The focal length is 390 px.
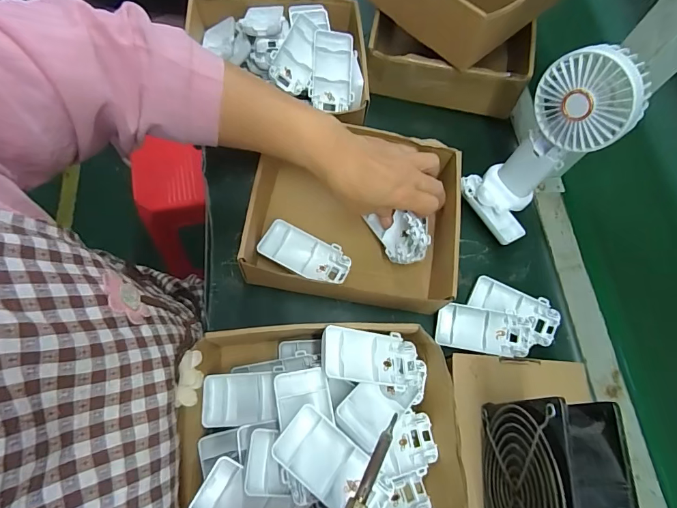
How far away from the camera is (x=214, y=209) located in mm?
498

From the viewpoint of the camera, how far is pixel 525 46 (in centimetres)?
56.3

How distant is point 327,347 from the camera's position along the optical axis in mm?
337

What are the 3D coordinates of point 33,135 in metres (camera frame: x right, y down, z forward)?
(-0.194, -0.075, 0.251)

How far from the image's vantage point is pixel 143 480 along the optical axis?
242mm

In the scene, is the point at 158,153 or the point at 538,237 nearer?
the point at 538,237

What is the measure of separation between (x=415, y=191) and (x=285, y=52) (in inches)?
8.78

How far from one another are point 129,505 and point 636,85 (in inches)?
18.56

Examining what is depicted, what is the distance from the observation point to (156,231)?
0.803m

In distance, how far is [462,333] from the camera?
16.44 inches

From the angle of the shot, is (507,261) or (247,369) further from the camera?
(507,261)

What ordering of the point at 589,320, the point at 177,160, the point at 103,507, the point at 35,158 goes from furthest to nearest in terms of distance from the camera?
the point at 177,160
the point at 589,320
the point at 35,158
the point at 103,507

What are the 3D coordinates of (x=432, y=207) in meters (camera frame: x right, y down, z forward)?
(0.096, -0.048, 0.403)

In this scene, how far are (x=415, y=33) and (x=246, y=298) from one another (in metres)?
0.373

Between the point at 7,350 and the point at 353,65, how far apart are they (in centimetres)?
41.6

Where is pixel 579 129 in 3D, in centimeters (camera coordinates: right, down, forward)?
(22.4, -11.6, 36.4)

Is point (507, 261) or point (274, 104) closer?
point (274, 104)

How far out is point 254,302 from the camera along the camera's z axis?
42.4 cm

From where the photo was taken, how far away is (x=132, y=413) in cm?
24.8

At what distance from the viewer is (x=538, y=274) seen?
457 millimetres

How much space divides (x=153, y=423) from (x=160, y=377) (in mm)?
29

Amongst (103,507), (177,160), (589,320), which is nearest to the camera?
(103,507)

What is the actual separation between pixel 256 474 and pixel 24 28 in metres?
0.342
